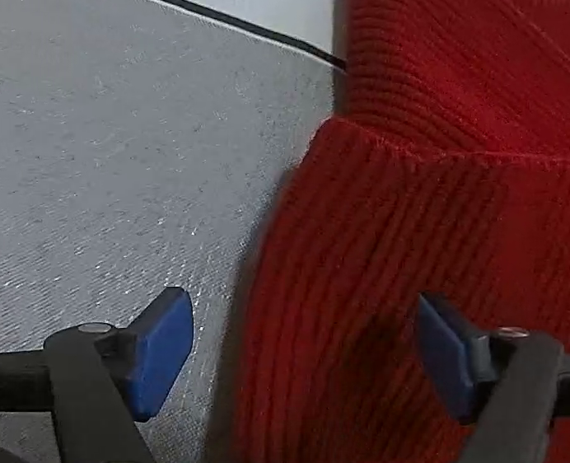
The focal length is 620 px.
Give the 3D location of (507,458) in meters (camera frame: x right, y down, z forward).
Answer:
(0.026, 0.028, 0.067)

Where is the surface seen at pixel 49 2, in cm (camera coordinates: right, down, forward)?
(-9.6, -8.9, 22.0)

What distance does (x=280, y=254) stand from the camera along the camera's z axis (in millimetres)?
181

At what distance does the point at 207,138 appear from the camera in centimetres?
22.7

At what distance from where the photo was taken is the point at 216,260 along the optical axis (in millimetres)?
216

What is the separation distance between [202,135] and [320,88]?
0.184ft

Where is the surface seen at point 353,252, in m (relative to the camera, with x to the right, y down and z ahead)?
(0.020, 0.006, 0.180)

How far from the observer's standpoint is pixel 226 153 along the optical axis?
0.23 meters

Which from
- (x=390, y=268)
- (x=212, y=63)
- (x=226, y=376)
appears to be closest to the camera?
(x=390, y=268)

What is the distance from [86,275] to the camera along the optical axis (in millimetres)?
200

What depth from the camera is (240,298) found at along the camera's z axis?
0.21 metres

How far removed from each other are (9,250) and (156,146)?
0.07m

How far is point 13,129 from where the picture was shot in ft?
0.67

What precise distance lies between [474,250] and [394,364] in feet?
0.14

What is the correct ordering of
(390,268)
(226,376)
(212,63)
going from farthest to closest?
(212,63) → (226,376) → (390,268)

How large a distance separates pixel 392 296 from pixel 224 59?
12.1 centimetres

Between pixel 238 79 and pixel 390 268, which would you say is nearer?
pixel 390 268

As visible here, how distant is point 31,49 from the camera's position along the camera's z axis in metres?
0.21

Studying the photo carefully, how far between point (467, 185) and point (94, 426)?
13.9cm

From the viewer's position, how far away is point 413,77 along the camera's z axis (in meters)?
0.23

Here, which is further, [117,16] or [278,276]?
[117,16]

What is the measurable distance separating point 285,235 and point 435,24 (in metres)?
0.12
